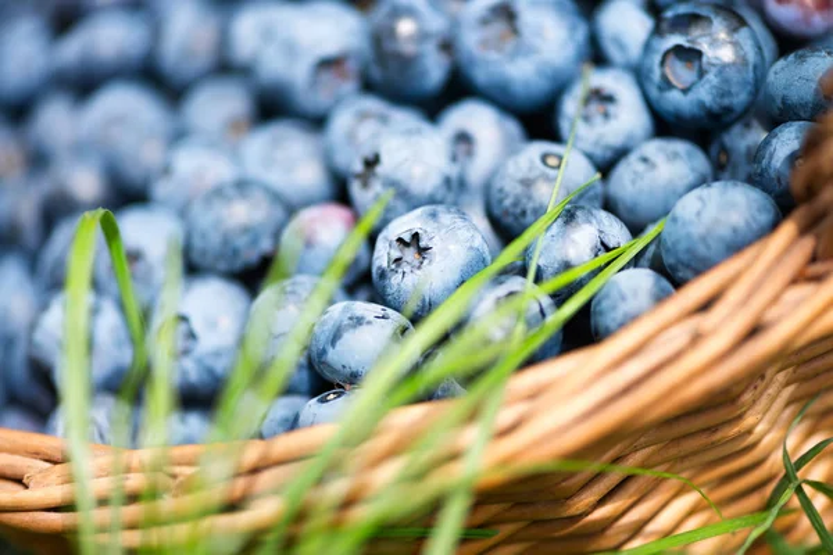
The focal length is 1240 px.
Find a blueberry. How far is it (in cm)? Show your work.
Position in the image: (207, 333)
Edges: (195, 398), (217, 276)
Size in the image = √((217 - 195)² + (398 - 276)²) = 124 px
True size ≈ 1.5 cm
Distance = focal length × true size / size in the image = 1240 × 1.5 / 124 = 15.0 cm
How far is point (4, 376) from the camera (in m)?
0.170
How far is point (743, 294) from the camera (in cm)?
11.2
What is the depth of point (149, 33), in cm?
19.1
